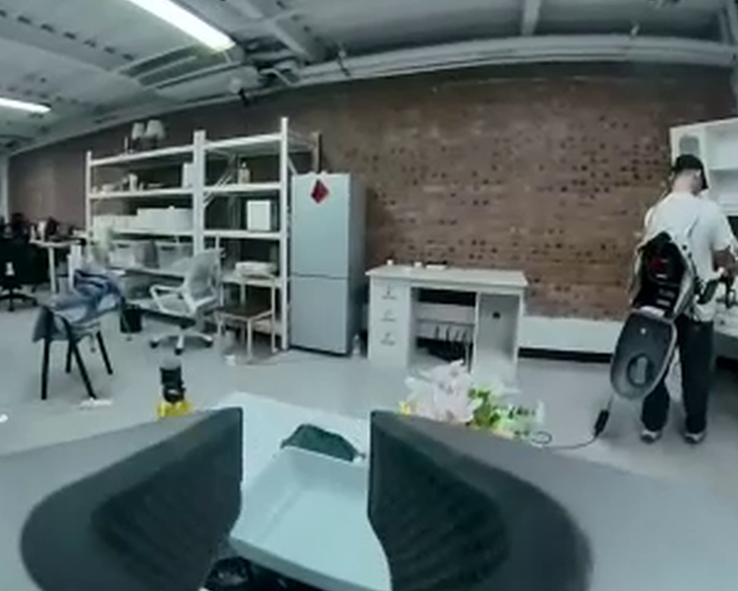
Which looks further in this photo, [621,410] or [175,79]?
[175,79]

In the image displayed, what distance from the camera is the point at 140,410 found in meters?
2.11

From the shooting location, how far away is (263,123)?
3.63 meters

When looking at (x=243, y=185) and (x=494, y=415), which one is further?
(x=243, y=185)

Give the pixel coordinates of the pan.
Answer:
(319, 499)

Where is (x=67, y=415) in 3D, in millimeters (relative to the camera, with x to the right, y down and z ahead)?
(-1852, 834, 1875)

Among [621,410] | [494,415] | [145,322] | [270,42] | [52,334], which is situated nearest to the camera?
[494,415]

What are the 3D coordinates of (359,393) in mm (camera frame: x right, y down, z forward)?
(-61, 698, 2647)

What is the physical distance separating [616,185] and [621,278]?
2.635 ft

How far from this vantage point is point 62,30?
2125 mm

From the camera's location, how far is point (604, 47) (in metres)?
2.34

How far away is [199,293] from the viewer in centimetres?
312.7

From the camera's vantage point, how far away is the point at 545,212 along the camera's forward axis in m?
3.12

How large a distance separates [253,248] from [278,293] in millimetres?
819

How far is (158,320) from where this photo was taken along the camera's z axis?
3806 millimetres

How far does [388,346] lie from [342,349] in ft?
1.32

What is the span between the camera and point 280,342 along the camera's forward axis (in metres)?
3.44

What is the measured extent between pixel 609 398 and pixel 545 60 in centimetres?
269.2
